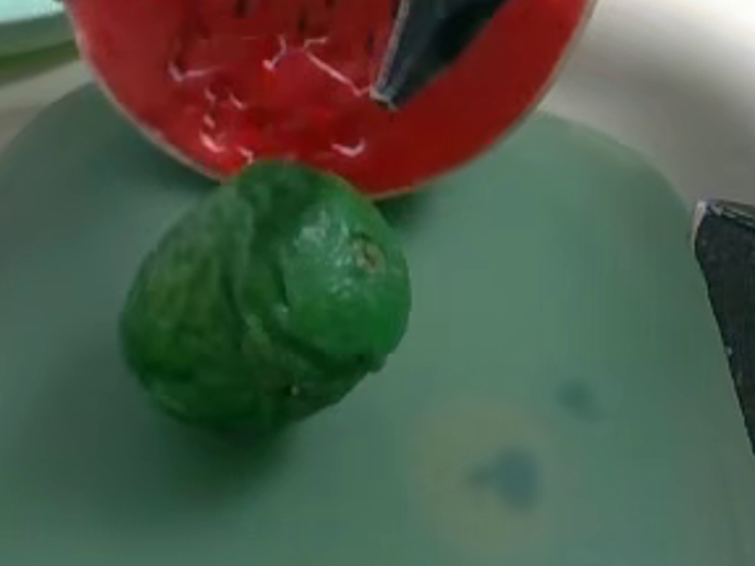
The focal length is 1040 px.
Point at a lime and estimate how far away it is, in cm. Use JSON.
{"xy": [268, 297], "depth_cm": 19.7}
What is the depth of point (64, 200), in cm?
31.0
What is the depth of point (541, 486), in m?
0.236
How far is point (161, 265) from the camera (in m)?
0.217
